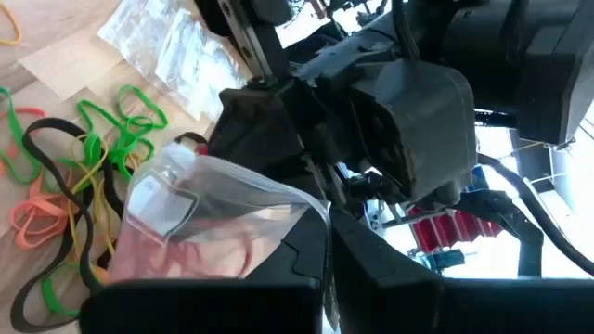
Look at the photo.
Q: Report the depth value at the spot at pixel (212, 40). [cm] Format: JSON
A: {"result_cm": 53.1}
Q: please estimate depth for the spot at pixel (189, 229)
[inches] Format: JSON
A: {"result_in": 5.2}
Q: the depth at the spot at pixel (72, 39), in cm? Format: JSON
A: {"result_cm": 30.5}
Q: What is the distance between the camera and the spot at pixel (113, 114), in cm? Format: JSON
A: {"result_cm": 31.6}
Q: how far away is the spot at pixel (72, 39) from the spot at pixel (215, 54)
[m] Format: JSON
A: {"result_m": 0.249}
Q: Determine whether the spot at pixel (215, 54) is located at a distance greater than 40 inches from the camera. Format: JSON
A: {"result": false}
